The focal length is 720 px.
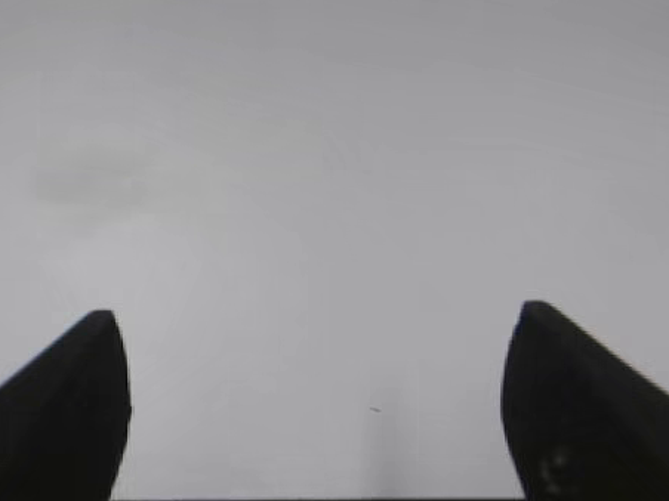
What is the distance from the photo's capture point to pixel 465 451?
0.298m

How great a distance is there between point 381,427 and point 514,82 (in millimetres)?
167

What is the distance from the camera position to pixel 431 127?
33.0cm

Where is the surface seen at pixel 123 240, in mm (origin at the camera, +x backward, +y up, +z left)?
(-317, 5, 92)

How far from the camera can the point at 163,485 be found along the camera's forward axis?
0.294 m

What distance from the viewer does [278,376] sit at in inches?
11.98

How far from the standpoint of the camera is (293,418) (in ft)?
0.986

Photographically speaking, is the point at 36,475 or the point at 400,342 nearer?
the point at 36,475

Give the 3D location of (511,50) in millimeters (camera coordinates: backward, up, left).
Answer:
(-339, 94, -83)

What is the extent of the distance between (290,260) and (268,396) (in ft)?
0.190

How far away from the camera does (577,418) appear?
0.095 m

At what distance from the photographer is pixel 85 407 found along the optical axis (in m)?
0.101

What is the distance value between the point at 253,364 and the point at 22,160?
13.9cm

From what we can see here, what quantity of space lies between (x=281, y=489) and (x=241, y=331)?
65mm

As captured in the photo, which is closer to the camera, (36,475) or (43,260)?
(36,475)

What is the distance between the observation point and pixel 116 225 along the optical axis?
12.55 inches

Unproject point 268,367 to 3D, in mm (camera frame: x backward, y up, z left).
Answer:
(-305, -49, 27)

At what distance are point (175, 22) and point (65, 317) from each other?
0.145 meters

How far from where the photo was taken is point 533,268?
1.035 ft

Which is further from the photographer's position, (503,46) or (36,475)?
(503,46)

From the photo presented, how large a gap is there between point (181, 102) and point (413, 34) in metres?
0.114
